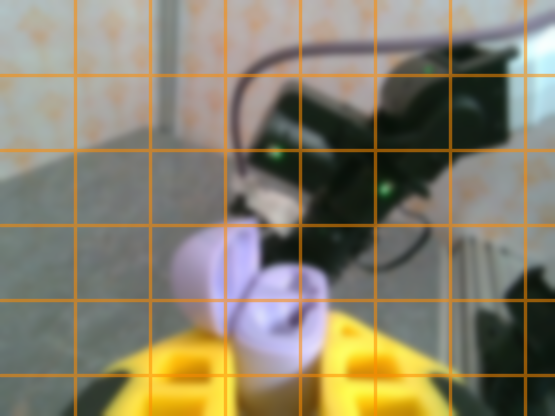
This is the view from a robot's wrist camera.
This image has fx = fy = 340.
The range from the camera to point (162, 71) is 0.780 m.
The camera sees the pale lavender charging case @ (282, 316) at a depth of 0.083 m.
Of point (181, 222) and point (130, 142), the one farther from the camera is point (130, 142).
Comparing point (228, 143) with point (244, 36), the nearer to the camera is point (244, 36).
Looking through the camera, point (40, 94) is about 0.565 m away.
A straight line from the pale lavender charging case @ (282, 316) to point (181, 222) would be 0.489 m long.
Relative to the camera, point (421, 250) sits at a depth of 0.611 m.
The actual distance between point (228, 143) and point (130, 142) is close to 0.221 m.
